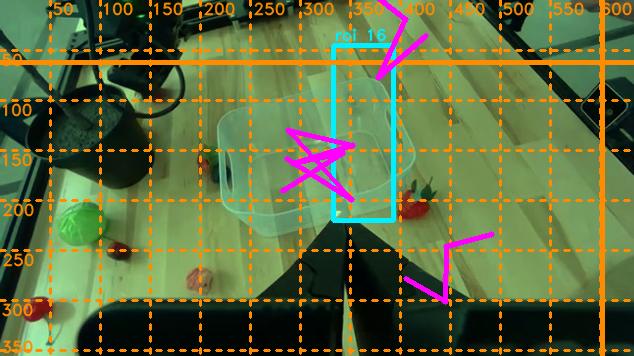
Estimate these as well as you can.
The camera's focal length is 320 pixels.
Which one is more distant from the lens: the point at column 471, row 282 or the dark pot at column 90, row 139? dark pot at column 90, row 139
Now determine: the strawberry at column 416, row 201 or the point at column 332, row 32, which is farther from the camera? point at column 332, row 32
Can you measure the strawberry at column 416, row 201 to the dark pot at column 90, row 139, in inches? 15
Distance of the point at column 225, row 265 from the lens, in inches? 14
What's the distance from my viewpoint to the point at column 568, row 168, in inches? 14
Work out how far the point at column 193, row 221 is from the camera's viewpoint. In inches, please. 15
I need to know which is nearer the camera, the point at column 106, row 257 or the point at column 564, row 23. point at column 106, row 257
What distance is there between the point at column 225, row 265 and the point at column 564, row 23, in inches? 89
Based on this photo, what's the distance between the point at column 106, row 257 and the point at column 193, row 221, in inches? 4
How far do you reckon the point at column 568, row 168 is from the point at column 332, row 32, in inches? 16
